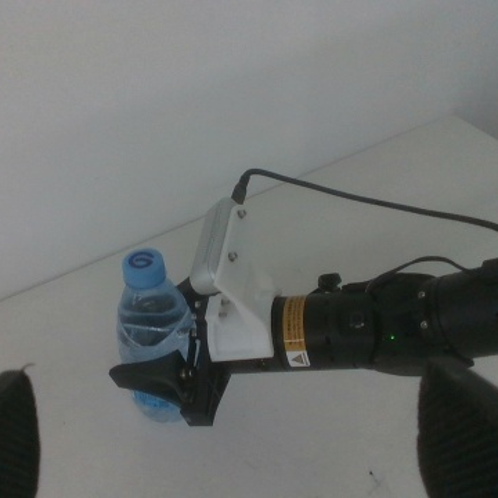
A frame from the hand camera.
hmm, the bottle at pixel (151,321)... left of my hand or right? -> left
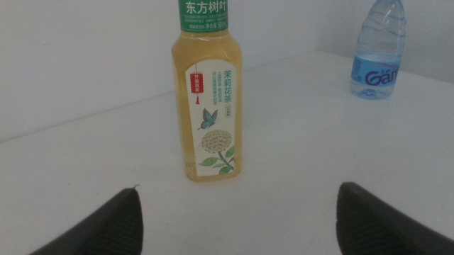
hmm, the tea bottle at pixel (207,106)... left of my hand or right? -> left
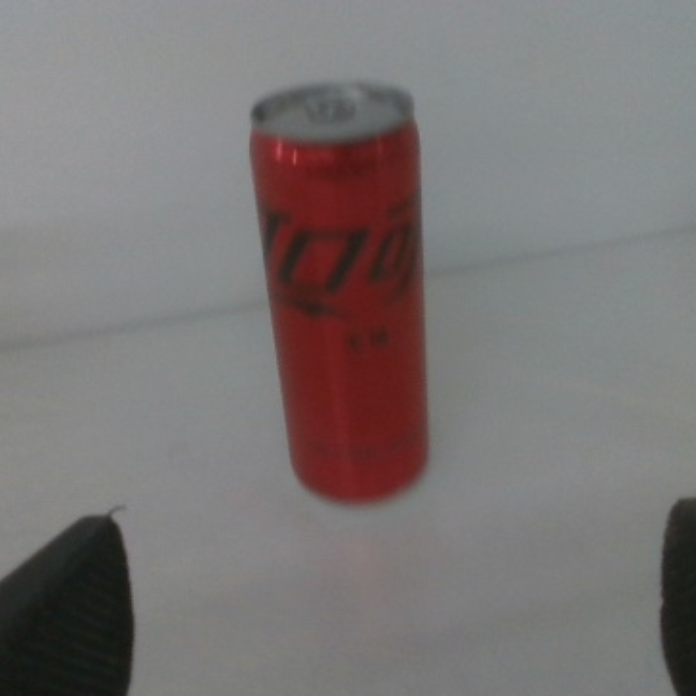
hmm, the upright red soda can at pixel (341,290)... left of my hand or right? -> left
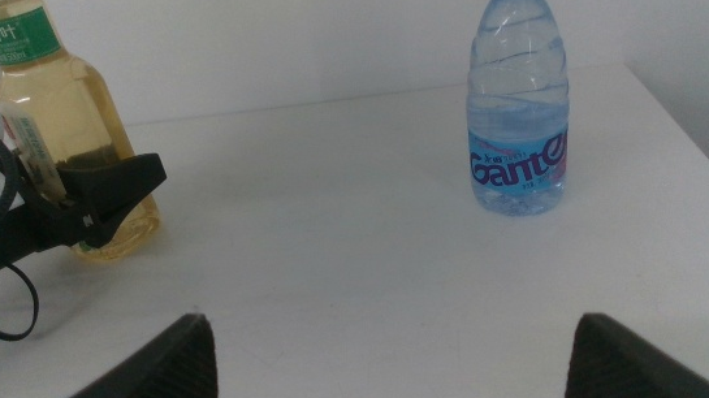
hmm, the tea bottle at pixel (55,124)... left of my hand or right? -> left
